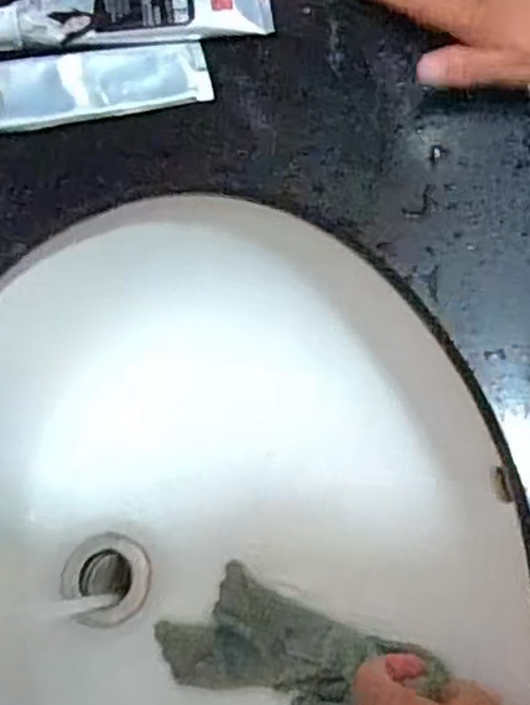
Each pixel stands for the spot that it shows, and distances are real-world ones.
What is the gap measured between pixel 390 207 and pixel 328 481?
206 mm

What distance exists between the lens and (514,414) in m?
0.428

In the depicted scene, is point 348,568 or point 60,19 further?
point 348,568

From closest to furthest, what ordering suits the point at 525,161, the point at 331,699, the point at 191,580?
1. the point at 525,161
2. the point at 331,699
3. the point at 191,580

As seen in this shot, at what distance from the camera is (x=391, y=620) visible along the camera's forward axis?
52.6 centimetres

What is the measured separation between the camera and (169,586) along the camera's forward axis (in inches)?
22.93

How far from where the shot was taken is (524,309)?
43.8cm

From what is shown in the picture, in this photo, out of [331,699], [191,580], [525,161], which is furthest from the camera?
[191,580]

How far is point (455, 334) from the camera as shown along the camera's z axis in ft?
1.445

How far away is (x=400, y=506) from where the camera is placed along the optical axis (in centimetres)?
53.6

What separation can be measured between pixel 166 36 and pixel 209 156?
8.3 cm

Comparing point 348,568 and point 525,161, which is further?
point 348,568

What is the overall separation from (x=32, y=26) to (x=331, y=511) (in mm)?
371

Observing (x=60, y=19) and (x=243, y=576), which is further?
(x=243, y=576)

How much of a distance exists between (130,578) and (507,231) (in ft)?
1.168

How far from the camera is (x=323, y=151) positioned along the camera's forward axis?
18.68 inches

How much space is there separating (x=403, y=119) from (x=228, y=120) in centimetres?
10.9

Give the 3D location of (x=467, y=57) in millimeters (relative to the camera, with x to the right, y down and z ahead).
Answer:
(118, -173, 442)

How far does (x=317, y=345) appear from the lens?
0.557 m

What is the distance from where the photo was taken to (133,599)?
582mm

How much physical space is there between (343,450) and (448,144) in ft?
0.732

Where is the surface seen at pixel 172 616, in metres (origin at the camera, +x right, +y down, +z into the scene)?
(-0.062, 0.180, 0.575)

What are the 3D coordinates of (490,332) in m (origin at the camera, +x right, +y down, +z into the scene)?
(0.127, -0.012, 0.438)
